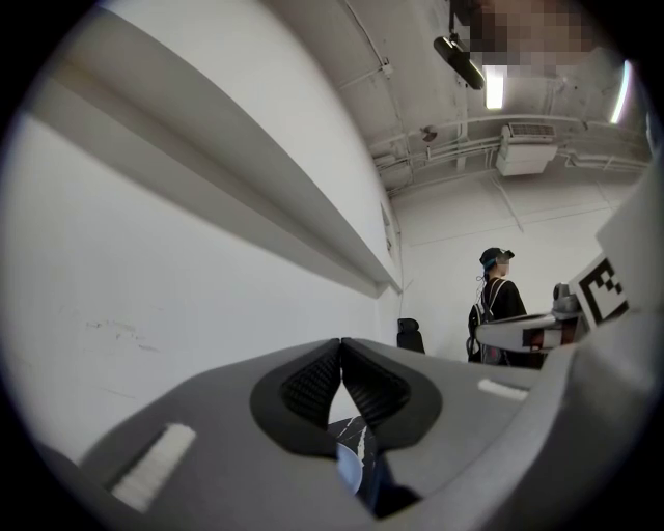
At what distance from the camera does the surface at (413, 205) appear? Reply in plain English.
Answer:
Somewhere near 2146 millimetres.
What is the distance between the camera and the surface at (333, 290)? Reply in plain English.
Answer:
Approximately 694 millimetres.
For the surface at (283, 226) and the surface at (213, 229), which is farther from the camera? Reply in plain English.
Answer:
The surface at (283, 226) is farther.
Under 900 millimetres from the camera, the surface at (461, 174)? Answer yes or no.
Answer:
No.
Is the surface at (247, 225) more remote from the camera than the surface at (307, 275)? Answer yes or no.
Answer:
No.
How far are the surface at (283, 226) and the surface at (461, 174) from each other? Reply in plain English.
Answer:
Just about 2768 millimetres.
